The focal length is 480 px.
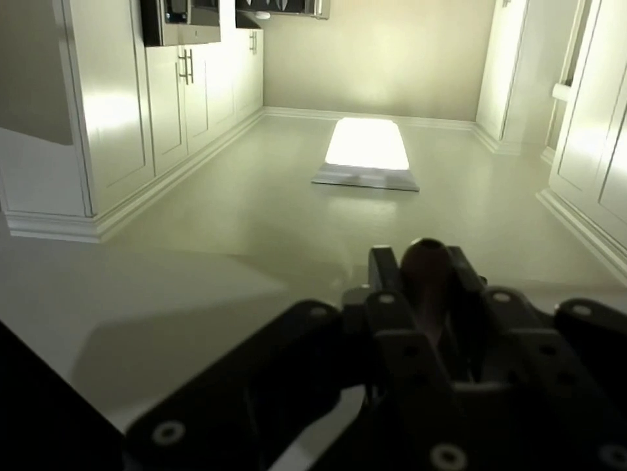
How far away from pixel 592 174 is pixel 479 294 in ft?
7.146

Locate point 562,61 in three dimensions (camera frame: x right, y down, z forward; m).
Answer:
(1.738, -1.215, 3.275)

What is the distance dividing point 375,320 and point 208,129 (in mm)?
2842

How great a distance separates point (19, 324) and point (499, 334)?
1.356 metres

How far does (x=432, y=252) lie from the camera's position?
15.2cm

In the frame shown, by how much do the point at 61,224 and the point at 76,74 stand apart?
0.507 m

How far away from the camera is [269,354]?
0.105m

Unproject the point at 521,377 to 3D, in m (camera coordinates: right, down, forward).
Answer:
(0.042, 0.029, 0.095)

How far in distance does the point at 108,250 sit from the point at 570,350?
5.549 feet

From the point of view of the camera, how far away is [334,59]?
413.4 cm

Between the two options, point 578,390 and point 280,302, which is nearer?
point 578,390

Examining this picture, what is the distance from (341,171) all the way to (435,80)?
2.049 m

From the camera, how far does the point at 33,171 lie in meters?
1.625

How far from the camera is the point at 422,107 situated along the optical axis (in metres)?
4.205

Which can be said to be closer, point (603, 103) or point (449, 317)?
point (449, 317)

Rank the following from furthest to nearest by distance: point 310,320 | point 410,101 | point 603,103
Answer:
point 410,101
point 603,103
point 310,320

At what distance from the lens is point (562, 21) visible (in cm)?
319.3

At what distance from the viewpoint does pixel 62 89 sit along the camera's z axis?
151.0cm

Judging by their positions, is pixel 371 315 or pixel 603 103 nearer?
pixel 371 315

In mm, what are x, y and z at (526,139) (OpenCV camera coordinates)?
(1573, -709, 3484)

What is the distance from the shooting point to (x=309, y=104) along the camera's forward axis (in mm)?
4276

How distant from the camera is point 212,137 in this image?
2908 millimetres

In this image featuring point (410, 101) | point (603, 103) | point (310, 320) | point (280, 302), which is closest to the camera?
point (310, 320)
